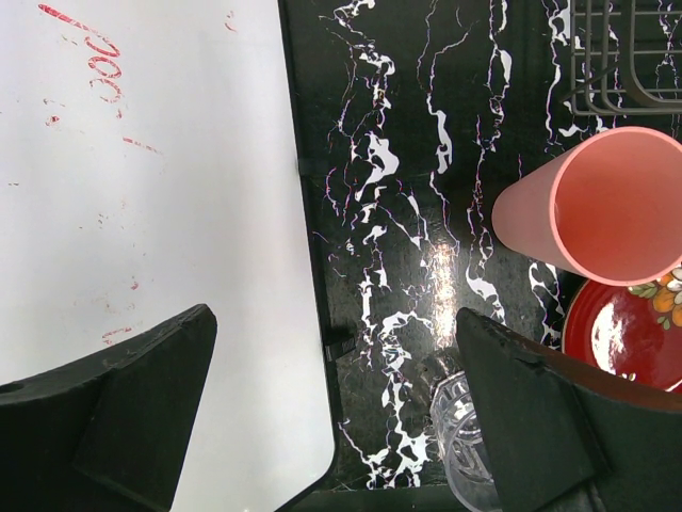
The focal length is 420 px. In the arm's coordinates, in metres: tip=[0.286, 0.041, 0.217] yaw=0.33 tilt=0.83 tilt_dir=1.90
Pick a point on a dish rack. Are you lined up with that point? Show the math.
Dish rack: at (626, 43)
Where the gripper would land if lowered straight down: (339, 274)
Gap right in the image ≈ 0.167 m
Gap up in the image ≈ 0.147 m
Image right, in the arm's axes = (cos(yaw), sin(yaw)) = (cos(0.33), sin(0.33)) = (0.946, 0.324)
Image up, in the arm's axes = (-sin(yaw), cos(yaw)) = (-0.324, 0.946)
Move = gap right * image right + gap up * image up = 0.167 * (0.946, 0.324) + 0.147 * (-0.324, 0.946) = (0.110, 0.193) m
Target = tip + move = (0.286, 0.041) + (0.110, 0.193) = (0.396, 0.234) m
Length of the move = sqrt(0.110^2 + 0.193^2) = 0.222 m
Lined up (within 0.02 m)? 0.222 >= 0.02, so no
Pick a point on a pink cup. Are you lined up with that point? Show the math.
Pink cup: at (595, 213)
Where the gripper would land if lowered straight down: (339, 274)
Gap right in the image ≈ 0.190 m
Gap up in the image ≈ 0.051 m
Image right, in the arm's axes = (cos(yaw), sin(yaw)) = (cos(0.33), sin(0.33)) = (0.946, 0.324)
Image up, in the arm's axes = (-sin(yaw), cos(yaw)) = (-0.324, 0.946)
Move = gap right * image right + gap up * image up = 0.190 * (0.946, 0.324) + 0.051 * (-0.324, 0.946) = (0.163, 0.110) m
Target = tip + move = (0.286, 0.041) + (0.163, 0.110) = (0.449, 0.151) m
Length of the move = sqrt(0.163^2 + 0.110^2) = 0.197 m
Lined up (within 0.02 m)? 0.197 >= 0.02, so no
